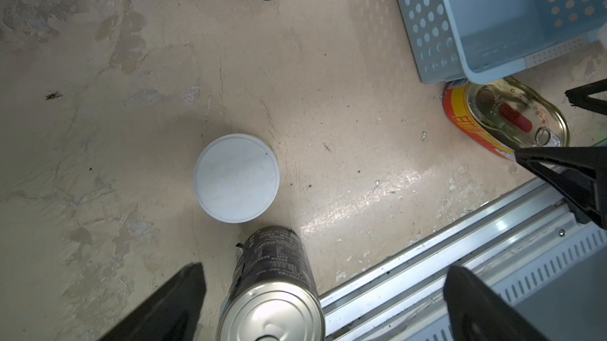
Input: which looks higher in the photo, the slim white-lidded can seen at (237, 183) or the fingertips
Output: The slim white-lidded can seen at (237, 183) is higher in the photo.
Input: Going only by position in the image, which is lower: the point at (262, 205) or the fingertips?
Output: The fingertips are lower in the image.
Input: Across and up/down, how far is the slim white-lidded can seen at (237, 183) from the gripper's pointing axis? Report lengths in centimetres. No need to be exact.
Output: Shift 7 cm to the left and 3 cm down.
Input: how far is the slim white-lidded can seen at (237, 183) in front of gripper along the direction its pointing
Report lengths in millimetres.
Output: 98 mm from the fingertips.
